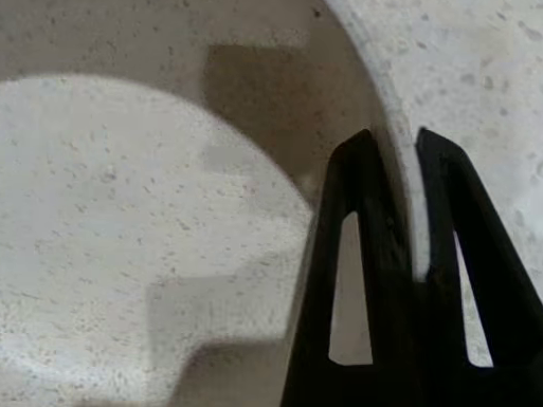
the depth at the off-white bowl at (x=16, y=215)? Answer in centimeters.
17.3 centimeters
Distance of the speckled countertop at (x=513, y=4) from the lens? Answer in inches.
7.0 inches
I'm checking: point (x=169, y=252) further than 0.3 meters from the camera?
no
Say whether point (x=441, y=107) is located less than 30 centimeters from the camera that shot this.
yes
